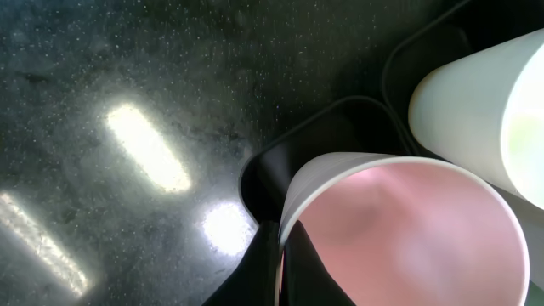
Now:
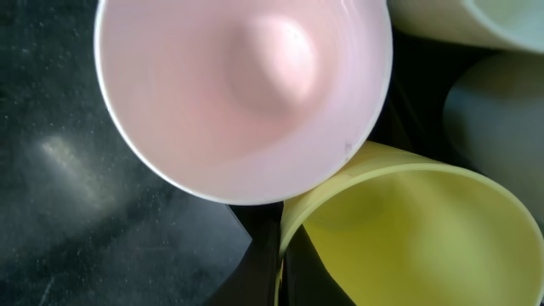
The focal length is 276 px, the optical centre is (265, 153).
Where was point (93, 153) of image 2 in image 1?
[165, 255]
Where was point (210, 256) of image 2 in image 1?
out of view
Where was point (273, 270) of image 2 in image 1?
on the gripper
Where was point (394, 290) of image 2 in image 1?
out of view
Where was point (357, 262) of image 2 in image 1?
out of view
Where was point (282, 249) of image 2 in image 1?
on the gripper
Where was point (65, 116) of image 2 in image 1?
[142, 224]
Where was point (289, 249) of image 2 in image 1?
on the gripper
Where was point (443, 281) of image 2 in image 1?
out of view
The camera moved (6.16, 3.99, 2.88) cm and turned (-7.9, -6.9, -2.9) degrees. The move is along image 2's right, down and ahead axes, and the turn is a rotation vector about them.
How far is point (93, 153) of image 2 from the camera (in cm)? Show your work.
Same point in image 1: (165, 255)
Lens distortion: small
With the camera's turn undone = (165, 255) rotated by (7.9, 6.9, 2.9) degrees = (201, 207)
Parallax in x = 201 - 93 = 108 px
Pixels from centre = 201 - 265 = -64 px
Depth = (focal length · move right - pixels from centre · move ahead) / parallax = (276 · 6.16 - (-64) · 2.88) / 108 = (1700.16 - (-184.32)) / 108 = 1884.48 / 108 = 17.4 cm
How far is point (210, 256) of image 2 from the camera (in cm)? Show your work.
Same point in image 1: out of view, so can't triangulate
Depth by eye ≈ 19.1 cm
